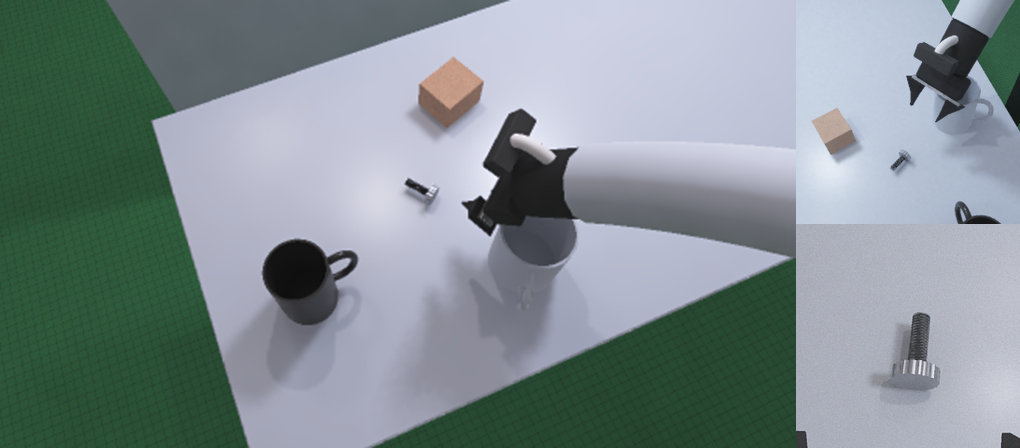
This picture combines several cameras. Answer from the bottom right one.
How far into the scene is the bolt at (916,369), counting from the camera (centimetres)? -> 19.7 cm.
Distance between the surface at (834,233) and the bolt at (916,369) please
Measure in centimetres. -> The distance is about 13.9 cm.
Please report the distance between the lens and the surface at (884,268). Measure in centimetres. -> Roughly 26.2 cm.
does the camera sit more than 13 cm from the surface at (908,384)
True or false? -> True
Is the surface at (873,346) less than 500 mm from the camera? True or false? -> True
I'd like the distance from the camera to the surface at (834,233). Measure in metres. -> I'd say 0.276 m.
